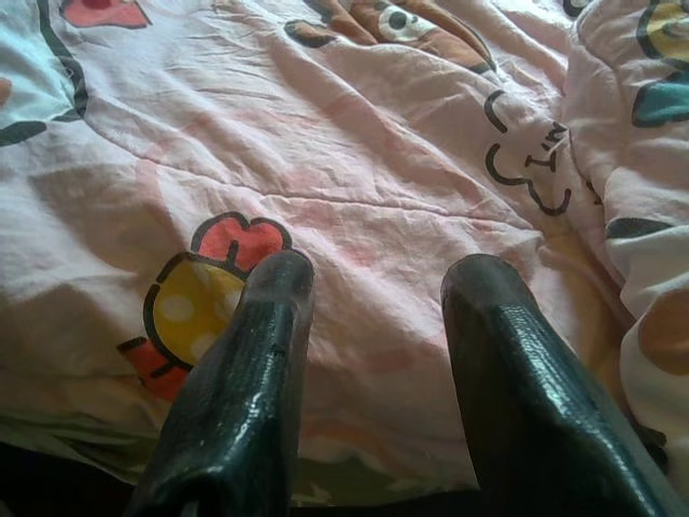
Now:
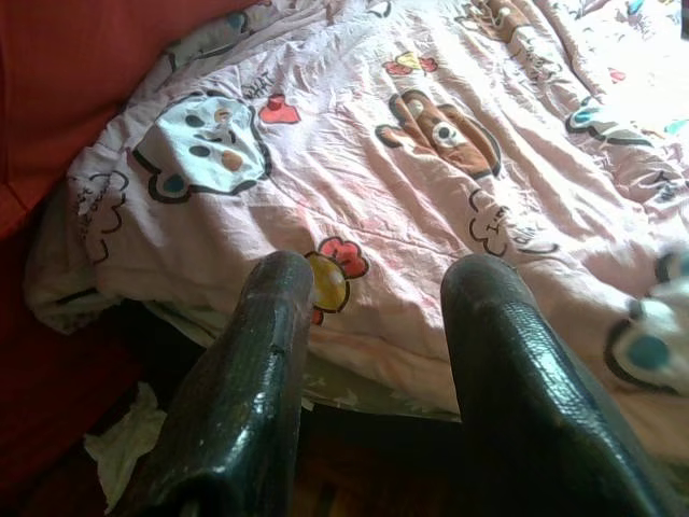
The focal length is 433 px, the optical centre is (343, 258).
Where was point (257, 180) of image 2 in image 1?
[51, 122]
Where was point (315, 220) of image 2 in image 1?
[183, 185]
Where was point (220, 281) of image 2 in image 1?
out of view
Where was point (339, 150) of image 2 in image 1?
[225, 61]
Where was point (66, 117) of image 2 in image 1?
out of view
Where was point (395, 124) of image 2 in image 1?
[316, 20]
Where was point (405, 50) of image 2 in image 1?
out of view
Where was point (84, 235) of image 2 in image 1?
out of view
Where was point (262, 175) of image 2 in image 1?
[66, 113]
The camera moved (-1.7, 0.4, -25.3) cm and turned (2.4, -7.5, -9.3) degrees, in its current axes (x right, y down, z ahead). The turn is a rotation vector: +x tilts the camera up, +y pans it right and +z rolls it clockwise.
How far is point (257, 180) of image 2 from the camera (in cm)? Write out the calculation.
Same point in image 1: (51, 122)
Lens distortion: small
With the camera's turn undone = (51, 122) rotated by (-2.4, 7.5, 9.3) degrees = (152, 113)
Disparity in x = 152 - 257 = -105 px
Pixels from centre = 152 - 343 = -191 px
Depth = (focal length * move right - pixels from centre * move ahead) / disparity = (433 * (-1.7) - (-191) * (-25.3)) / (-105) = (-736.1 - 4832.3) / (-105) = -5568.4 / (-105) = 53.0 cm
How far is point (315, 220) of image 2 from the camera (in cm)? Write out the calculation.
Same point in image 1: (183, 185)
Lens distortion: small
With the camera's turn undone = (183, 185) rotated by (-2.4, 7.5, 9.3) degrees = (257, 186)
Disparity in x = 257 - 315 = -58 px
Pixels from centre = 257 - 343 = -86 px
Depth = (focal length * move right - pixels from centre * move ahead) / disparity = (433 * (-1.7) - (-86) * (-25.3)) / (-58) = (-736.1 - 2175.8) / (-58) = -2911.9 / (-58) = 50.2 cm
